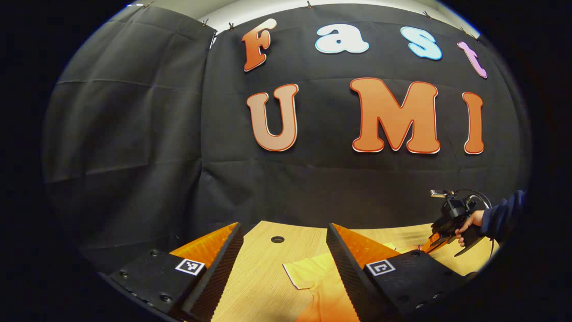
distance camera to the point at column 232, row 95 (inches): 31
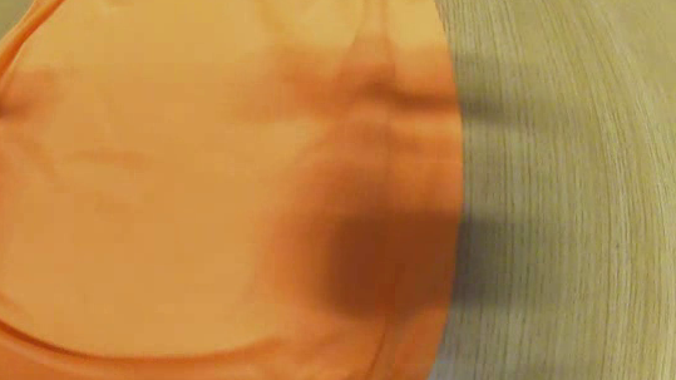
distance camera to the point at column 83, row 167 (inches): 7
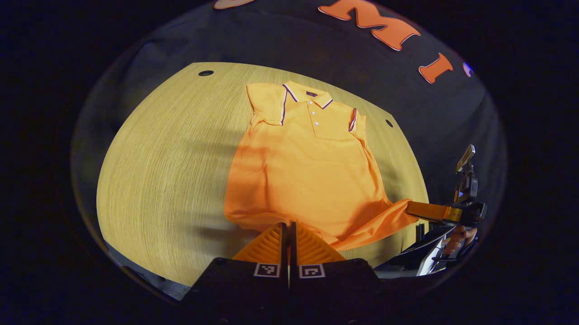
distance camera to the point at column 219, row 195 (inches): 8
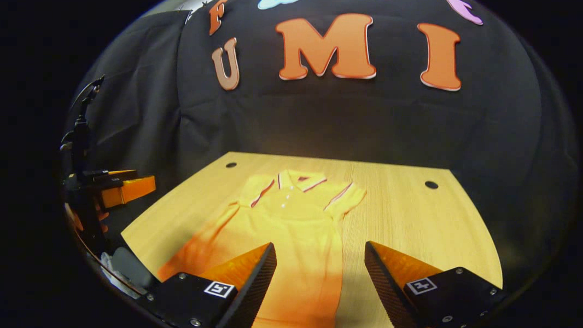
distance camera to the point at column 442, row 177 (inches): 19
